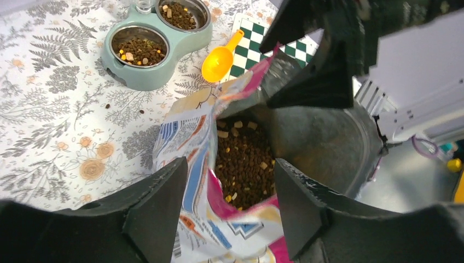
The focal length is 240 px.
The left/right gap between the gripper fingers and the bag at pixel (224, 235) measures 0.6 cm to the left.
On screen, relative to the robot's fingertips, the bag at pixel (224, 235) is lower.
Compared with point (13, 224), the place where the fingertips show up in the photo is higher.
